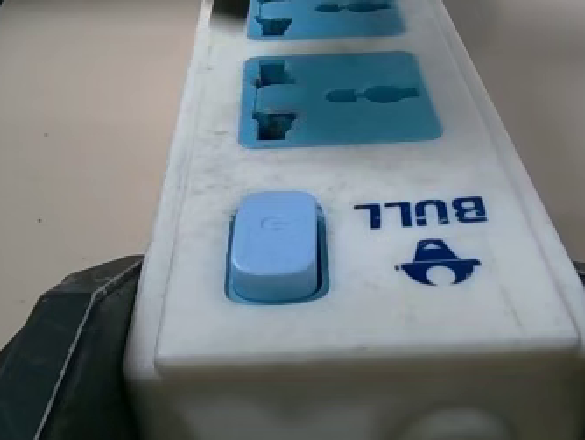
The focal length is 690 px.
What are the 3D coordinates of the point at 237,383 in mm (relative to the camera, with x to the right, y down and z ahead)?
(-6, 17, 74)

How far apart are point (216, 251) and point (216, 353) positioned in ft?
0.05

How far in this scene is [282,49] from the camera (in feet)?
0.42

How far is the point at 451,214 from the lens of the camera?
0.09 meters

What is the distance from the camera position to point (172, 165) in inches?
3.96

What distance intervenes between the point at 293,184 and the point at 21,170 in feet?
0.30

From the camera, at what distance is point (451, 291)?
0.258ft

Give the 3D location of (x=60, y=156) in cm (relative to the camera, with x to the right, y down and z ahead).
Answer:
(-5.6, -1.5, 16.6)

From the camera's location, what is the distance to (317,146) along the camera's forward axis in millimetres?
102

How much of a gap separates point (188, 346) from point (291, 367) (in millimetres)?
11

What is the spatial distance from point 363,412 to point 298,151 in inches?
1.57

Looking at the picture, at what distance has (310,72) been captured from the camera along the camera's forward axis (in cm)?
12.0

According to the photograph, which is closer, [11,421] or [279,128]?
[11,421]

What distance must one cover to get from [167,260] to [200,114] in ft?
0.11

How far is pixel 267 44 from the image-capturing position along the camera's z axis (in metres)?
0.13

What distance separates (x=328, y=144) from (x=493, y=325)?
3.9cm

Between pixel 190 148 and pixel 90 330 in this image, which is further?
pixel 190 148

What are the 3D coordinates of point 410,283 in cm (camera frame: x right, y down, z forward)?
(1.4, 0.7, 8.0)

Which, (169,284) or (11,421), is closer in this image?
(11,421)

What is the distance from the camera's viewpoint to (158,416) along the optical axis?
77mm

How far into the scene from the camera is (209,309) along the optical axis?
79mm
